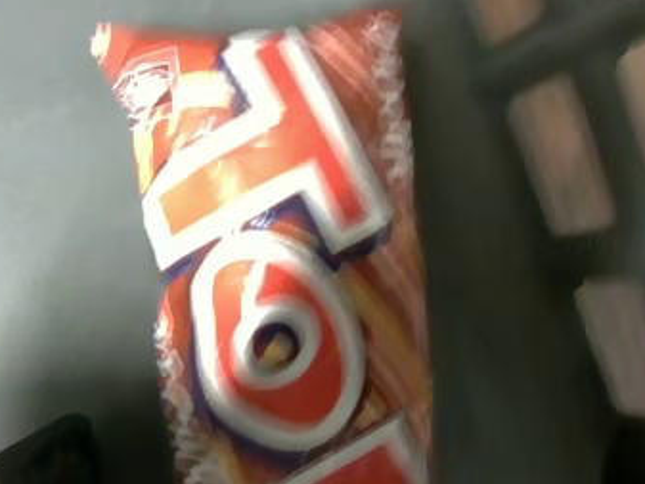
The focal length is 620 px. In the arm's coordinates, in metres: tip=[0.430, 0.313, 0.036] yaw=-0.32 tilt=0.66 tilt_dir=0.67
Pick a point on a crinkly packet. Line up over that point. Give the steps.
Crinkly packet: at (266, 110)
Spot straight below the gripper: (338, 452)
Offset right in the image ≈ -0.014 m
Offset up in the image ≈ 0.050 m
Image right, in the arm's axes = (cos(yaw), sin(yaw)) = (cos(-0.32), sin(-0.32)) = (0.949, -0.315)
Image up, in the arm's axes = (-sin(yaw), cos(yaw)) = (0.315, 0.949)
Move = offset right * image right + offset up * image up = -0.014 * (0.949, -0.315) + 0.050 * (0.315, 0.949) = (0.002, 0.052) m
Target = tip + move = (0.430, 0.313) + (0.002, 0.052) = (0.432, 0.365) m
Distance to move = sqrt(0.002^2 + 0.052^2) = 0.052 m
Already lined up (within 0.02 m)? 0.052 >= 0.02, so no
